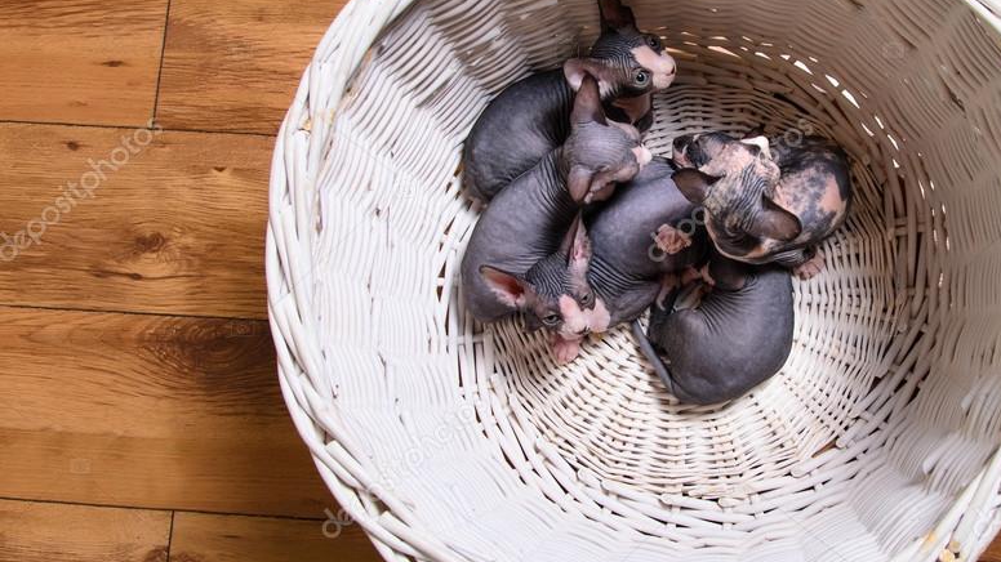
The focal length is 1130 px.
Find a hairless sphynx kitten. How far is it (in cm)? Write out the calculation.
Position in the image: (552, 101)
Endpoints: (465, 172), (658, 38)
Apparent size = √((658 − 465)² + (172 − 38)²) = 235 px
Actual size ≈ 16.2 cm
Distance = focal length × actual size ÷ apparent size = 1130 × 16.2 ÷ 235 = 77.9 cm
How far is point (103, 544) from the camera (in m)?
0.818
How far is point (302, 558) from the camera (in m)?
0.806
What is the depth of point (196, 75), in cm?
83.9
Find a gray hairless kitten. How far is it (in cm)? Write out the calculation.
Position in the image: (550, 230)
Endpoints: (497, 320), (595, 81)
Apparent size = √((595 − 497)² + (320 − 81)²) = 258 px
Actual size ≈ 17.1 cm
Distance = focal length × actual size ÷ apparent size = 1130 × 17.1 ÷ 258 = 74.9 cm
